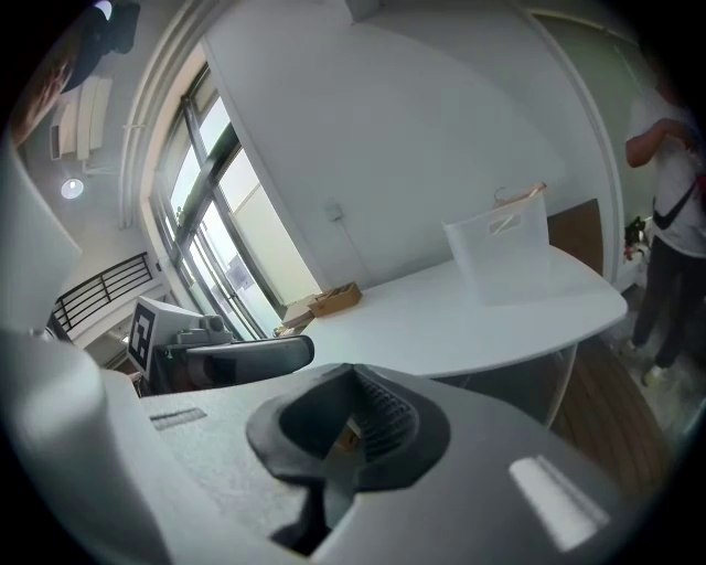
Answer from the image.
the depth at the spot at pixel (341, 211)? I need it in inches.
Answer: 38.7
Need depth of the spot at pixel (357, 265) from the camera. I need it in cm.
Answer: 109.8
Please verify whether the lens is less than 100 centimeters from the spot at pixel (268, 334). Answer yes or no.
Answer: no
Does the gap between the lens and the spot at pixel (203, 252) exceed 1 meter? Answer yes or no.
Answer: yes
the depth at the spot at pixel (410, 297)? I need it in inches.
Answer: 26.7
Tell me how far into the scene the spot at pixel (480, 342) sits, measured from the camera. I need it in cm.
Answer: 32.2
